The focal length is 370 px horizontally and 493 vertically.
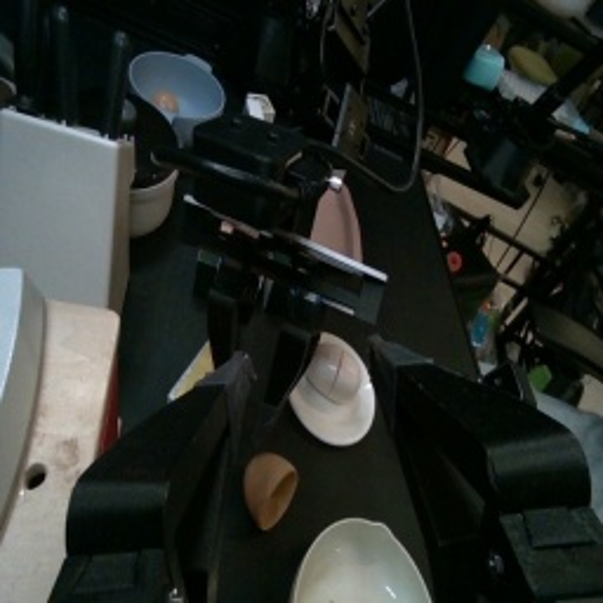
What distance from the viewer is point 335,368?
350 millimetres
